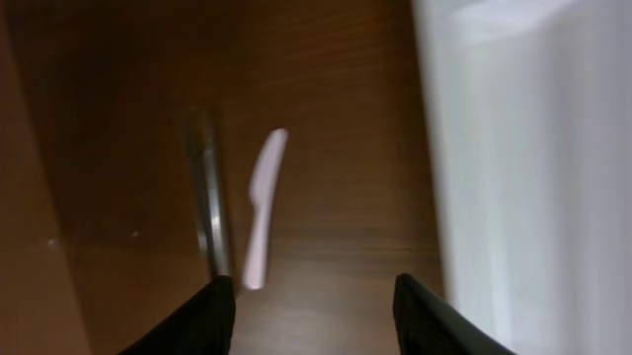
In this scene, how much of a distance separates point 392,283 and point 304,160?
134mm

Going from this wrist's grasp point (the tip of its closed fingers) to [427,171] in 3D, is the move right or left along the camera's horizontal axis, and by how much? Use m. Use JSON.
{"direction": "right", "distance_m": 0.086}

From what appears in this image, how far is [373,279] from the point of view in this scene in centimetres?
28.6

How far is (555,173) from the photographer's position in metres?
0.207

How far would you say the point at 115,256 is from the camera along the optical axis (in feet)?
1.562

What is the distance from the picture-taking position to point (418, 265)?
264 mm

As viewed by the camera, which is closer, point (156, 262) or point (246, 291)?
point (246, 291)

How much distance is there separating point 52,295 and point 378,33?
0.666 metres

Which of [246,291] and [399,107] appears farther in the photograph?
[246,291]

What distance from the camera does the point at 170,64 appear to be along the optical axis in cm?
35.0

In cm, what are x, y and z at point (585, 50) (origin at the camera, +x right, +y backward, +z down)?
(15.9, -18.8, -7.6)

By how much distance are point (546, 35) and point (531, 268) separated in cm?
15.5

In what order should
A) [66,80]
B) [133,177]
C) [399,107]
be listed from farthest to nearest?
[66,80], [133,177], [399,107]

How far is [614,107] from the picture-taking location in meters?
0.187

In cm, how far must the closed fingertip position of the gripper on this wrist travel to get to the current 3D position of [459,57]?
16.1

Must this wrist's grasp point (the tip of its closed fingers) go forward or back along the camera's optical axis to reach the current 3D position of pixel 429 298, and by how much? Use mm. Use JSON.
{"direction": "back", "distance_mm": 20}

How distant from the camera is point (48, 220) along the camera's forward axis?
1.755ft

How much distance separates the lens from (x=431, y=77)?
0.232 meters

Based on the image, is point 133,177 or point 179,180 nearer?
point 179,180

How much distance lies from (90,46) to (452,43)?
1.454 ft

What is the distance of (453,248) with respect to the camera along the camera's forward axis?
9.78 inches

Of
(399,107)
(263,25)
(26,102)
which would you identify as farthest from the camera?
(26,102)

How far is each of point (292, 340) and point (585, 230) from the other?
0.923 feet

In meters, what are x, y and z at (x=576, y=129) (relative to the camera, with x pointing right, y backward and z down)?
(0.161, -0.197, -0.030)

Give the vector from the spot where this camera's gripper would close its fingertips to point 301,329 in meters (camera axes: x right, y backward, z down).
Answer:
(-0.015, -0.240, 0.126)

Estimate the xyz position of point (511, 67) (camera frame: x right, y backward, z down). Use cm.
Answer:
(12.6, -20.6, -7.2)

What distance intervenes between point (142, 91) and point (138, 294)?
293mm
